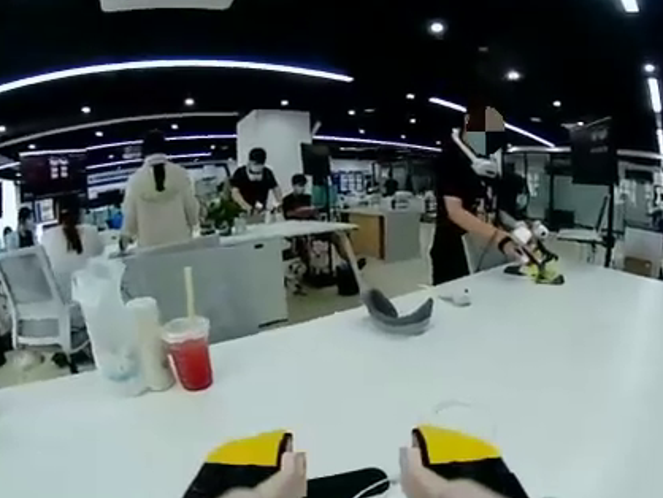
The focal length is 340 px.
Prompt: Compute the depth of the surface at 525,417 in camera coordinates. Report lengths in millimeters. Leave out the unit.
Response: 415

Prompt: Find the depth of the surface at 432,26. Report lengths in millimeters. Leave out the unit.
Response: 2776

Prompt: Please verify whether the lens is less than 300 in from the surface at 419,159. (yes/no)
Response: yes

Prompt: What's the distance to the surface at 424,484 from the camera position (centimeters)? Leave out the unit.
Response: 7

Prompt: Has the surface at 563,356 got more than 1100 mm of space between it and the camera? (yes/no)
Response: no

